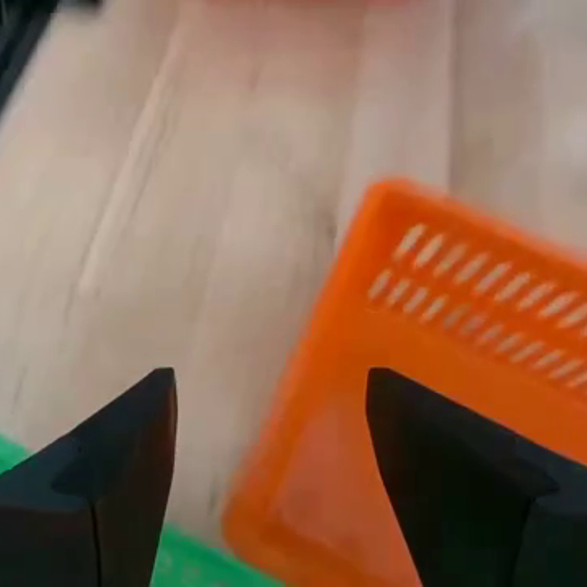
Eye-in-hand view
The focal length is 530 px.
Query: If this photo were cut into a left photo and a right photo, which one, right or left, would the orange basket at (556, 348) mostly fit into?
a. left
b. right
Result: b
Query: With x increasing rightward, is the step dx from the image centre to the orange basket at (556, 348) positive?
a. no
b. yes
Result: b
